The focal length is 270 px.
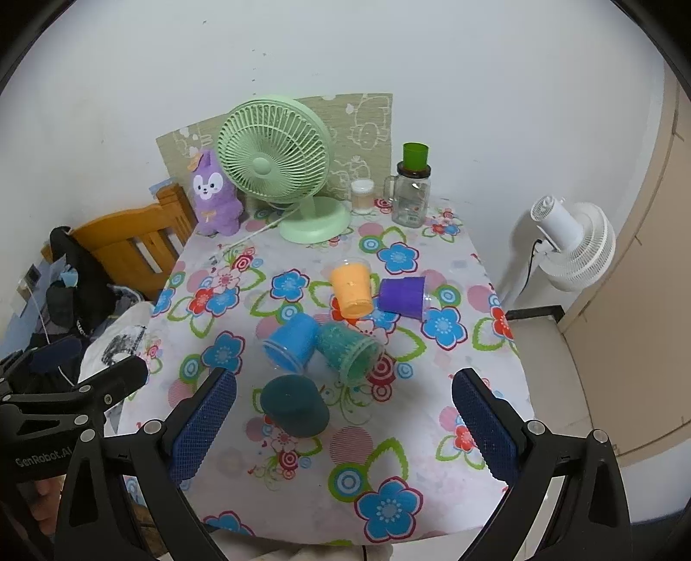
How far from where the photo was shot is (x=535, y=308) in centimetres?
117.8

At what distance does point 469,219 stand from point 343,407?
26.45 inches

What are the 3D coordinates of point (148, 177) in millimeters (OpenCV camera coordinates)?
(-570, -347, 567)

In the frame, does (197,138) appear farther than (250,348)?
Yes

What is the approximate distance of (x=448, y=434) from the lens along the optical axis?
1.030 feet

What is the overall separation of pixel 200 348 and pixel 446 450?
17.26 inches

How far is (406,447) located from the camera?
1.020 ft

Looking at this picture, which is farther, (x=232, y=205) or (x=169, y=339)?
(x=232, y=205)

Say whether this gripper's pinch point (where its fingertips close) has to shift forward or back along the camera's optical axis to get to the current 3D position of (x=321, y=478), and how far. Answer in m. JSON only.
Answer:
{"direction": "forward", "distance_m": 0.162}

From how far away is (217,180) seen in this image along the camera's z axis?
0.54 m

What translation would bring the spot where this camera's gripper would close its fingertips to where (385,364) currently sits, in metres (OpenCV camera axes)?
(0.063, 0.068, 0.263)

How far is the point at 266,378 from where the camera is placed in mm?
391

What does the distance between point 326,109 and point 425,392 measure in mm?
604

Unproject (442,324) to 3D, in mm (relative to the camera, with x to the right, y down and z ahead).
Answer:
(167, 49, 427)

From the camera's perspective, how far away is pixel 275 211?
678 millimetres

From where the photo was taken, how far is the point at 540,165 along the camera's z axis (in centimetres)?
56.0

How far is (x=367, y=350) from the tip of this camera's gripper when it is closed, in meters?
0.25

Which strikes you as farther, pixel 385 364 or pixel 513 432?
pixel 385 364

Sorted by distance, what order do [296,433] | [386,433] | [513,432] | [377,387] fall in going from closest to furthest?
[513,432], [296,433], [386,433], [377,387]

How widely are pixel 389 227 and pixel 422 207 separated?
0.302 ft

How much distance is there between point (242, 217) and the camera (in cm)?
68.0

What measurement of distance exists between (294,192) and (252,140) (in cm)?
12.7

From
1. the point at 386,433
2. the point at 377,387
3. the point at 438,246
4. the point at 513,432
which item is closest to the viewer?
the point at 513,432

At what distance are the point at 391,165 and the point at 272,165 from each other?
1.136 ft

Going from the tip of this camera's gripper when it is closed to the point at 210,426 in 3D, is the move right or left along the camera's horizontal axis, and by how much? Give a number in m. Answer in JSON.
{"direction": "left", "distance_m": 0.051}

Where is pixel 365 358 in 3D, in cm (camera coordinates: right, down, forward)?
(3.1, 9.1, 37.5)

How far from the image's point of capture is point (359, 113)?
1.661ft
